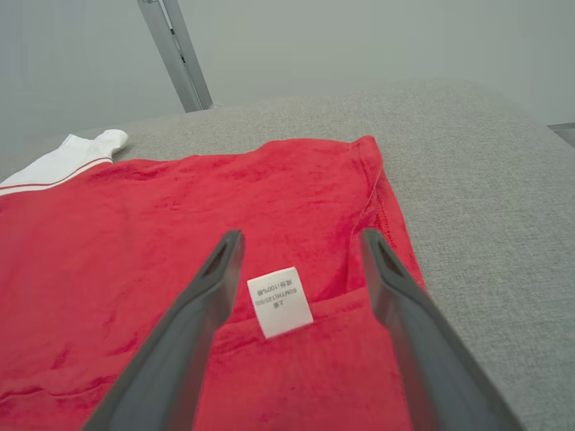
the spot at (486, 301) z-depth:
17 centimeters.
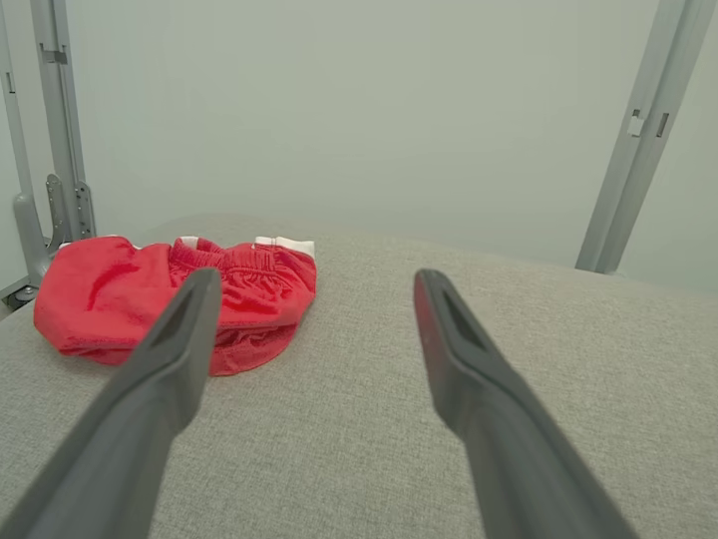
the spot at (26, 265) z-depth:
92 centimeters.
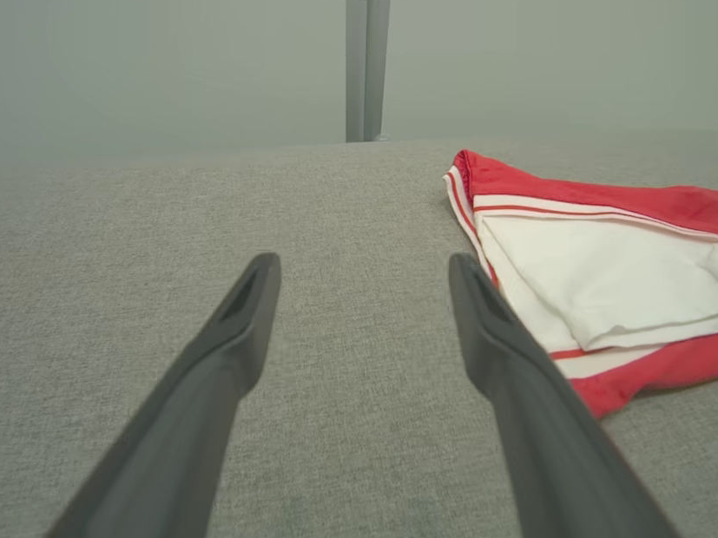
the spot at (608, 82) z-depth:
79 centimeters.
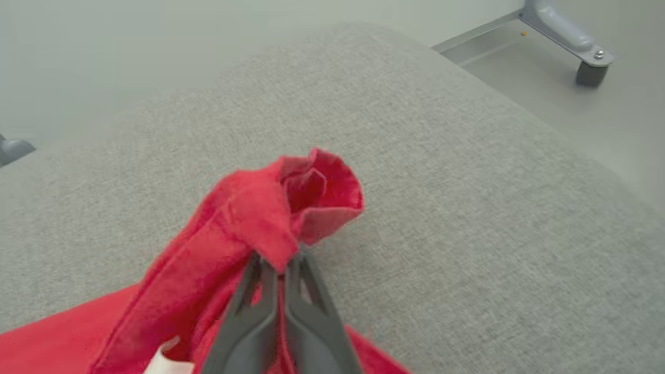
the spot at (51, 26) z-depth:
50 centimeters.
